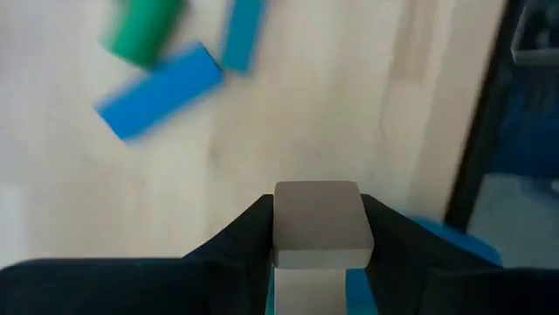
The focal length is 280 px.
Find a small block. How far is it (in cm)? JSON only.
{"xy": [323, 235], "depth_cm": 8.4}
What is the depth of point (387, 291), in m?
0.078
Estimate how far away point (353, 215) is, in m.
0.090
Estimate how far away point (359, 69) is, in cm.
23.3
